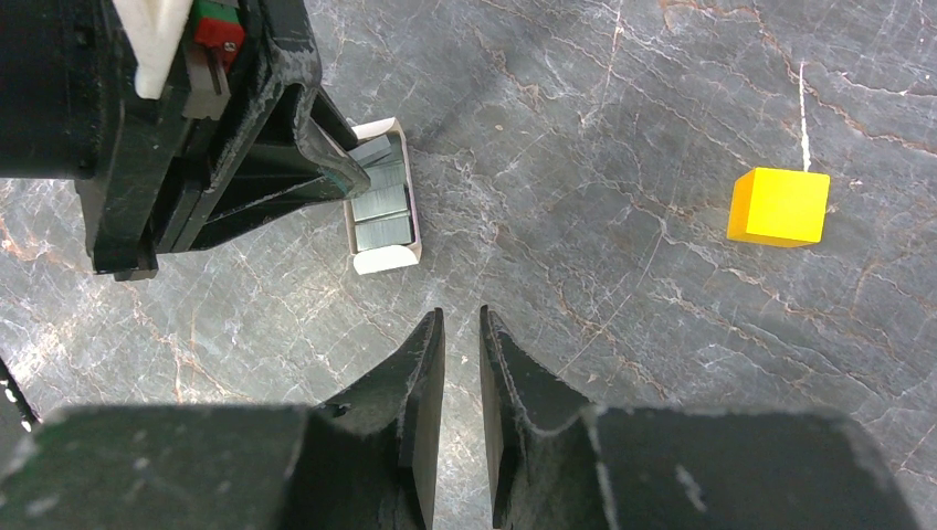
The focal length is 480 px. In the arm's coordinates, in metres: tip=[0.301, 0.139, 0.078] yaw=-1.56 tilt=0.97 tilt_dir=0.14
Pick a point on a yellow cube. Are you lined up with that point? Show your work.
Yellow cube: pixel (779, 195)
Where the gripper would land if lowered straight down: (490, 314)
Offset right in the image ≈ 0.111 m
Offset up in the image ≈ 0.045 m
Image right, in the arm's axes = (cos(yaw), sin(yaw)) = (cos(-1.56), sin(-1.56)) = (0.011, -1.000)
Image up, in the arm's axes = (-sin(yaw), cos(yaw)) = (1.000, 0.011)
Move = offset right · image right + offset up · image up = 0.111 · (0.011, -1.000) + 0.045 · (1.000, 0.011) = (0.046, -0.111) m
New position = tip + move = (0.301, 0.139) + (0.046, -0.111) = (0.347, 0.028) m
Length of the move = √(0.046² + (-0.111)²) = 0.120 m
Lined up (within 0.02 m)? 0.120 ≥ 0.02, so no
